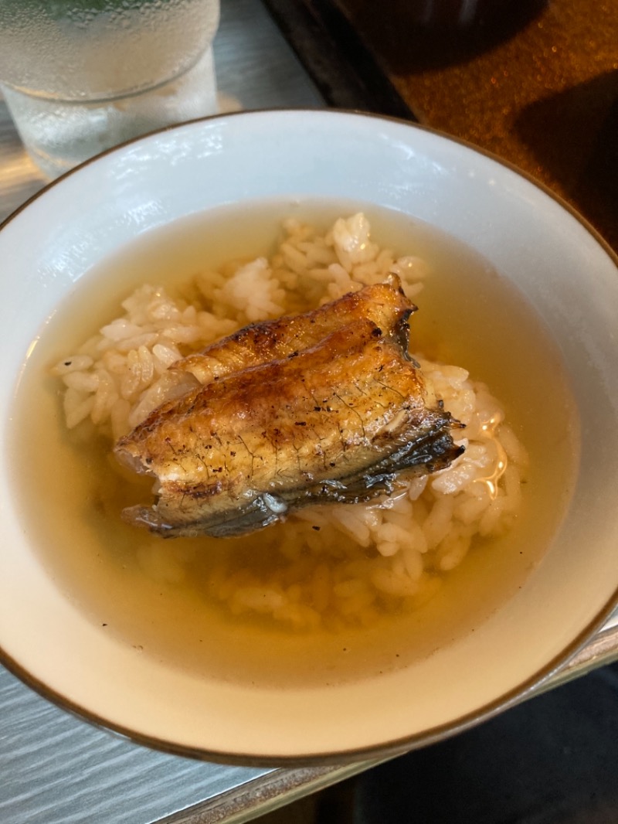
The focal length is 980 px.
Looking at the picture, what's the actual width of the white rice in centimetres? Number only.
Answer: 7.5
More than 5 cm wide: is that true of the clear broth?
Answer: yes
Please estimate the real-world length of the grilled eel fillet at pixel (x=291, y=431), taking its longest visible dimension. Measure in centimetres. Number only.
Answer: 5.2
